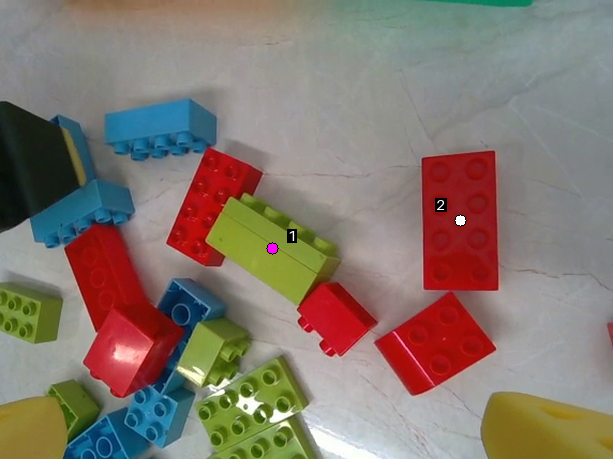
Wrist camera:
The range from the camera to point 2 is 19.2 cm.
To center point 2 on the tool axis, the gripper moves 8.7 cm right and 0.3 cm up.
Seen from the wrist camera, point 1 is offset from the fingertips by 0.2 cm right.
